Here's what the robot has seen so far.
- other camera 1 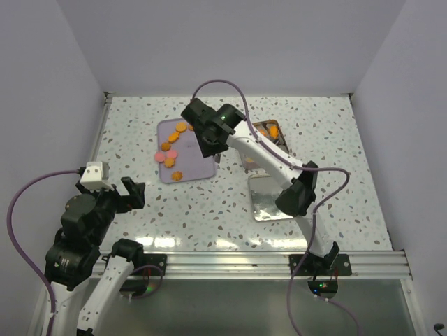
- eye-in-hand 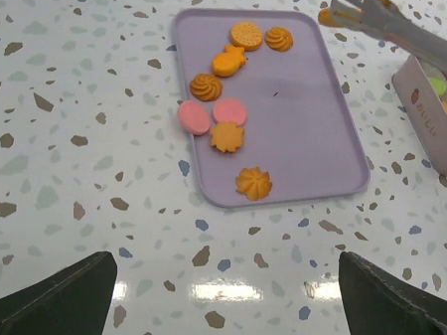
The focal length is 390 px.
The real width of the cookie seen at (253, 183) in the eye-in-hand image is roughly 1.6 inches.
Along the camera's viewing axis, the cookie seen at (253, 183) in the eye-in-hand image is 17.8 inches out.
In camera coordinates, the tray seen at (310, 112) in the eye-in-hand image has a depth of 20.7 inches.
